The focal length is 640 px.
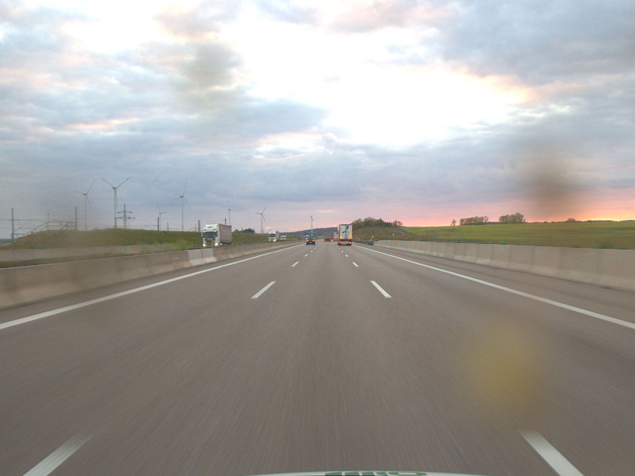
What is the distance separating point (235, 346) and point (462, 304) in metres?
7.25

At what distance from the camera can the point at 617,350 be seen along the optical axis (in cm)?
883

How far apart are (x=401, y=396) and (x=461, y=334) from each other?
4.29 m

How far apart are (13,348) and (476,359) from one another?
6392 mm

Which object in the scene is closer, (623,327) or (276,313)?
(623,327)

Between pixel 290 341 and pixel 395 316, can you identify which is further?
pixel 395 316

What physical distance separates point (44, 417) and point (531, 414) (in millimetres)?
4253

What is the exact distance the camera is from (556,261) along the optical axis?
25288 mm

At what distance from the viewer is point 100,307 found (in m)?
14.8

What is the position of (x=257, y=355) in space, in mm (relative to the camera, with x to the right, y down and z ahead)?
(-807, 1497, 8638)

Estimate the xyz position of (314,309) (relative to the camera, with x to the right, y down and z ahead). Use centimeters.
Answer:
(-7, 149, 1396)

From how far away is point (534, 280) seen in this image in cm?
2319

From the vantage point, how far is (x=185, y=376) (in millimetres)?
7299

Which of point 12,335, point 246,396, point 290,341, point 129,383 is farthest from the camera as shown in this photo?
point 12,335

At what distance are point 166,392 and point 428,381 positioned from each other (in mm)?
2764

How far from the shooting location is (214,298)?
16.9 meters

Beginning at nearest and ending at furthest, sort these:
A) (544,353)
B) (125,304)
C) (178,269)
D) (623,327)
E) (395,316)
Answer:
1. (544,353)
2. (623,327)
3. (395,316)
4. (125,304)
5. (178,269)

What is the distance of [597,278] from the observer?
832 inches

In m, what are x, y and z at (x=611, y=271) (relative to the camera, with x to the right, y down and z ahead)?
(9.45, 1.02, 20.26)

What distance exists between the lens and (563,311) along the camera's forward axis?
13442mm

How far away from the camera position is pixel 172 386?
22.3 feet

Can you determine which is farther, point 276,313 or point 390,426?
point 276,313

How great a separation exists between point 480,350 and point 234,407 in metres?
4.32
